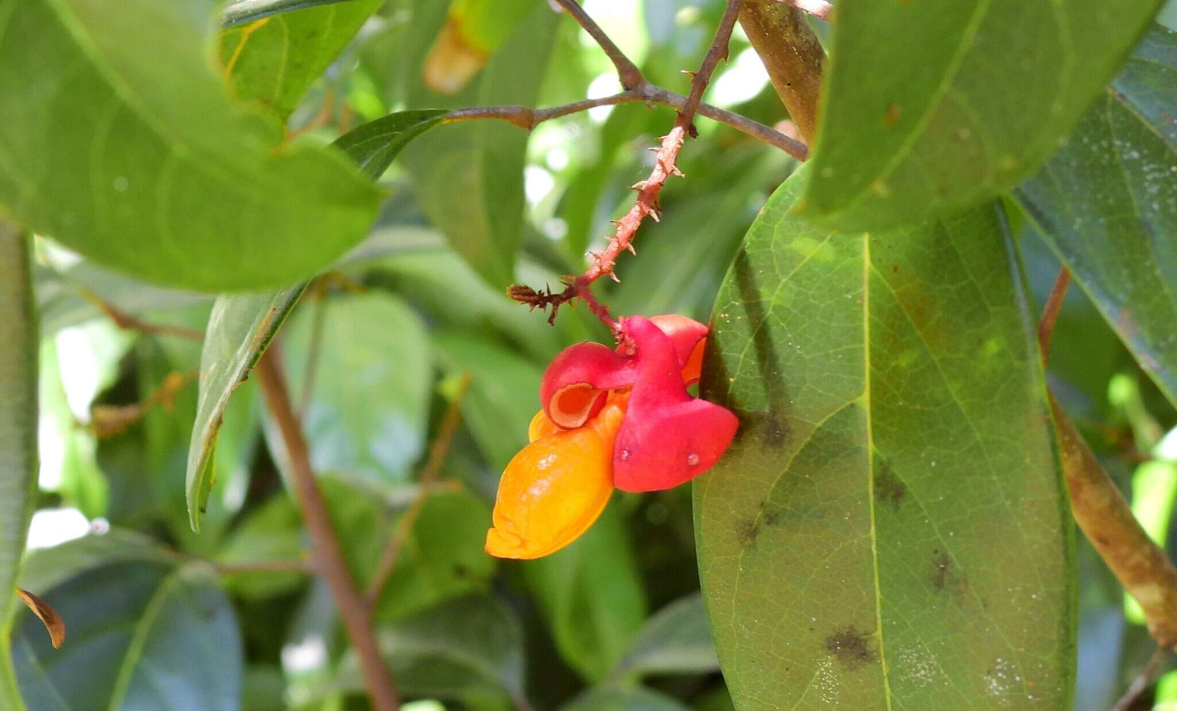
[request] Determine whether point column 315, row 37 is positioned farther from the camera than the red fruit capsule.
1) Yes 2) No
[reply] 1)
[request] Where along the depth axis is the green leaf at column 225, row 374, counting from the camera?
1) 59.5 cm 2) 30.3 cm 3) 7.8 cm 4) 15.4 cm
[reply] 4)
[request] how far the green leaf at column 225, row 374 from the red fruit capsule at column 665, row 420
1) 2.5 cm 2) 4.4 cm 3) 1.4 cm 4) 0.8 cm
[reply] 2)
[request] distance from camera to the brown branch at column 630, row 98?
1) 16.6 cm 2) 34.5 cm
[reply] 1)
